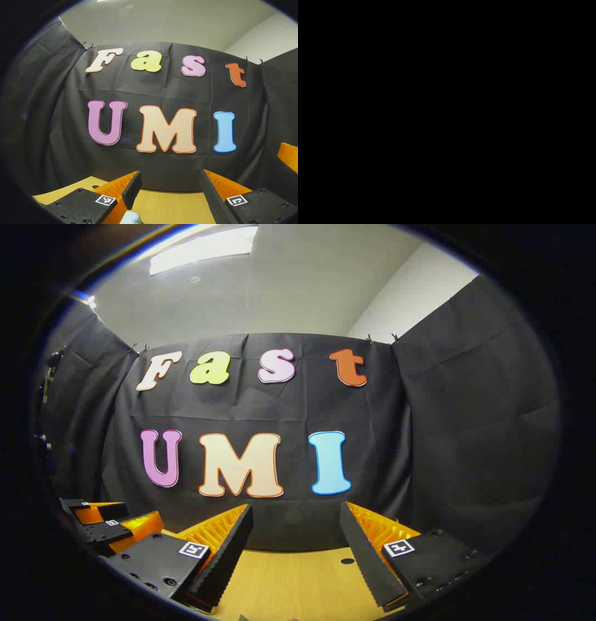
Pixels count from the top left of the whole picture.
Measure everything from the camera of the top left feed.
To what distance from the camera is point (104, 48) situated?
908mm

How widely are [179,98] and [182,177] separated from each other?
1.763 feet

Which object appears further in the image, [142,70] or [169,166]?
[142,70]

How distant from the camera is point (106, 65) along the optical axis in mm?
809

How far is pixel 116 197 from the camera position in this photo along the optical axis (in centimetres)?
7.2

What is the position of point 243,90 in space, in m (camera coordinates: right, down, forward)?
(0.669, -0.197, 0.637)

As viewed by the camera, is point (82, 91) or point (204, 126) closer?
point (204, 126)

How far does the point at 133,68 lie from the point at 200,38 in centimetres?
189.0

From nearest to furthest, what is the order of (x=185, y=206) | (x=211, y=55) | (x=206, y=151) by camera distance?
1. (x=185, y=206)
2. (x=206, y=151)
3. (x=211, y=55)

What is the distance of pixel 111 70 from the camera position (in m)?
0.788

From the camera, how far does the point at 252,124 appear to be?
54.3 cm

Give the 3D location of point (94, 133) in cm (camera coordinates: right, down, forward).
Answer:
(-36.3, 14.5, 70.1)

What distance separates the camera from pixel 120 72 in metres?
0.771

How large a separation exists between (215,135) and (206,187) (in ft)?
1.954

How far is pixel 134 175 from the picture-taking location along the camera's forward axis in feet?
0.411

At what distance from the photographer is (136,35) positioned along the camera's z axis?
1.815m

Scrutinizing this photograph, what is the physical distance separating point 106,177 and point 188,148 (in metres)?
0.598
